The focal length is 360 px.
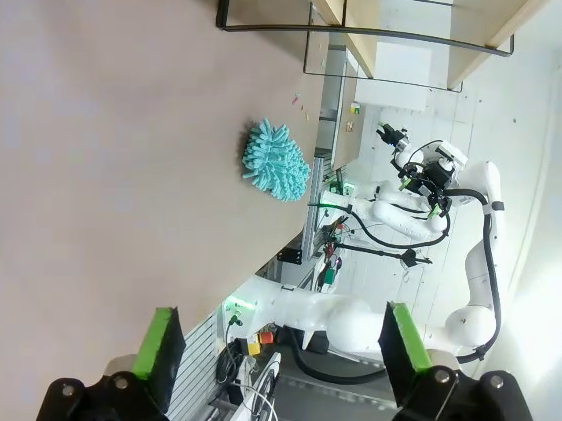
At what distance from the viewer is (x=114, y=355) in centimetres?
34.3

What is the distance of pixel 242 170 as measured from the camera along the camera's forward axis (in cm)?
59.1

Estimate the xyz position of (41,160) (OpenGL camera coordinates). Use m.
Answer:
(-0.181, 0.039, -0.232)

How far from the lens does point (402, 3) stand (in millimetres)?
2223

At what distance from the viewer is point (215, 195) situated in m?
0.517

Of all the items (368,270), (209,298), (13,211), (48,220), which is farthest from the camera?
(368,270)

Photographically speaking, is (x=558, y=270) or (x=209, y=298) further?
(x=558, y=270)

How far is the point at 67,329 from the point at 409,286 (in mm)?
2789

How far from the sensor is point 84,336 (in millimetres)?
299

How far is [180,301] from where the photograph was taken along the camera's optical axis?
1.534ft

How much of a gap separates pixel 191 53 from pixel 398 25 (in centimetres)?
242.6

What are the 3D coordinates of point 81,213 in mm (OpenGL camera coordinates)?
(-173, -2, -282)

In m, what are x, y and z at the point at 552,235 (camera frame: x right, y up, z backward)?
(1.946, -0.168, -2.085)

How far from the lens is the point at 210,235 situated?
1.720 feet

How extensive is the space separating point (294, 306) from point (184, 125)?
0.640 meters

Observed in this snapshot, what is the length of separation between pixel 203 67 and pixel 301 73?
0.416 meters

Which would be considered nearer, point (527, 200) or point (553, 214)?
point (553, 214)

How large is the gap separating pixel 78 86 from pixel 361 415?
261.0 cm

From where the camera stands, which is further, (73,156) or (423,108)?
(423,108)

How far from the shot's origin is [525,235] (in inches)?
93.39

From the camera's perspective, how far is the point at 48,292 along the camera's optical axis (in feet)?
0.835

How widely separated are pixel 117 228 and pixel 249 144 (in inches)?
11.28

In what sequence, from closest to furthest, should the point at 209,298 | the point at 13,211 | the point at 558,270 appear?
the point at 13,211
the point at 209,298
the point at 558,270
